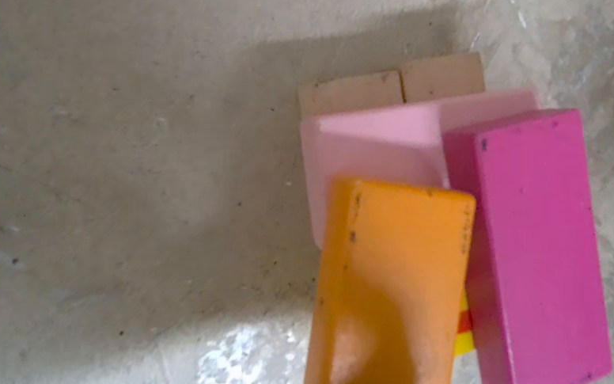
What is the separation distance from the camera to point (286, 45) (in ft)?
0.467

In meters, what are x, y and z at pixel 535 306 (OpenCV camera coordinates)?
(0.051, 0.023, 0.116)

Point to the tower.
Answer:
[444, 195]

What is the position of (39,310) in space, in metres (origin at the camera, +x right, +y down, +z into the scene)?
(-0.060, 0.024, 0.136)

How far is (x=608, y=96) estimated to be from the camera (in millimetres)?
169

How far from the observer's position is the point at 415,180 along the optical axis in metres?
0.121

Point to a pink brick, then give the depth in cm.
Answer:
[378, 153], 11.9 cm

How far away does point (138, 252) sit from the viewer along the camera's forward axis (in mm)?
139

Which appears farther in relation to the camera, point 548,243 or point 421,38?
point 421,38

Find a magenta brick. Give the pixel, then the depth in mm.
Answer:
(535, 252), 115 mm

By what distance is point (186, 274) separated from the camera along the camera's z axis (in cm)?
14.2

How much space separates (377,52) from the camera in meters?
0.148

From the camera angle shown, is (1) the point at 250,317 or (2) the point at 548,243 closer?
(2) the point at 548,243

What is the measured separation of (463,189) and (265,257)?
0.187 ft

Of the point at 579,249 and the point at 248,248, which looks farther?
the point at 248,248

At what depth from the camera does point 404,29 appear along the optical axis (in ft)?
0.491

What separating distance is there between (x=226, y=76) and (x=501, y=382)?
95 mm

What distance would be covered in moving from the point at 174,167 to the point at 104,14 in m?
0.038

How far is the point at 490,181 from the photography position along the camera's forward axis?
111 millimetres

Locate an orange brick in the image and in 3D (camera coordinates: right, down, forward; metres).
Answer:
(384,327), at (0.016, 0.025, 0.109)

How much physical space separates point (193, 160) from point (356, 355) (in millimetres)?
62
